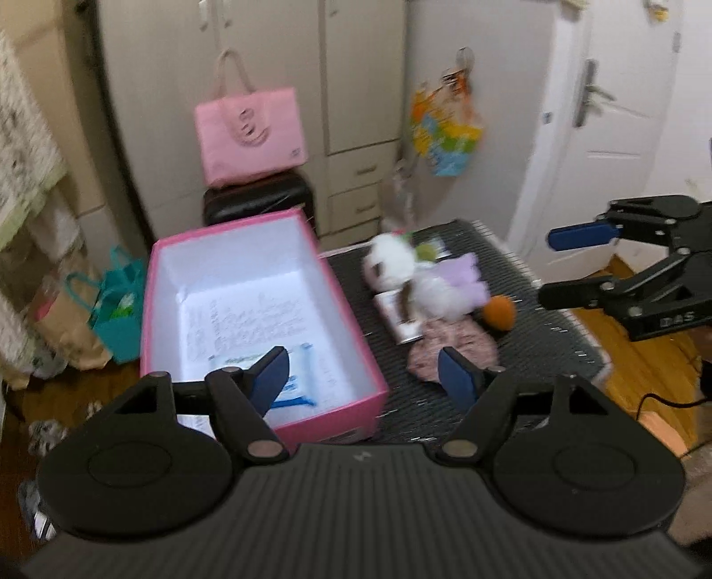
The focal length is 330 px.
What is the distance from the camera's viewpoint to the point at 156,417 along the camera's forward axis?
0.064 metres

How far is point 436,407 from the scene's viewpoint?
350 mm

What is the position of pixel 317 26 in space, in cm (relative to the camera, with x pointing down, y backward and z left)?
(-82.0, -86.8, 13.9)

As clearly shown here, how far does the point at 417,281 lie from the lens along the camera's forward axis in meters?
0.423

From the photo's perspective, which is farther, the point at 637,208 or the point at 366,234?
the point at 366,234

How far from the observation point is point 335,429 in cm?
26.0

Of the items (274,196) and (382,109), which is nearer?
(274,196)

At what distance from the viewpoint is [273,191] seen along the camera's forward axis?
97.2 centimetres

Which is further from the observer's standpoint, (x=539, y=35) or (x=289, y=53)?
(x=289, y=53)

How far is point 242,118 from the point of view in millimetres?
871

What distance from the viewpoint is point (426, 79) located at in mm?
1066

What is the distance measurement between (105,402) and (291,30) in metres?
1.486

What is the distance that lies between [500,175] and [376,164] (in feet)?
1.964

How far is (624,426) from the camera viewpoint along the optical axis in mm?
53

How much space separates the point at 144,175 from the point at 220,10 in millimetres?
574

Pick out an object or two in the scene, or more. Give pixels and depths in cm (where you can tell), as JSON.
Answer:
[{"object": "white plush toy", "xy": [391, 262], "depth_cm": 44.0}, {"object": "black suitcase", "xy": [257, 200], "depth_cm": 94.6}, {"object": "colourful bag", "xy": [445, 134], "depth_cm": 92.4}, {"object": "dark mesh table", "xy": [543, 329]}, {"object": "pink floral cloth", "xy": [428, 353], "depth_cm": 37.8}, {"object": "pink tote bag", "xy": [252, 134], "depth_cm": 89.6}]

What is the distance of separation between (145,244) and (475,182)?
1.353 m

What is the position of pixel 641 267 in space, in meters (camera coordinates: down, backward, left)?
(-0.038, -1.283, -1.487)
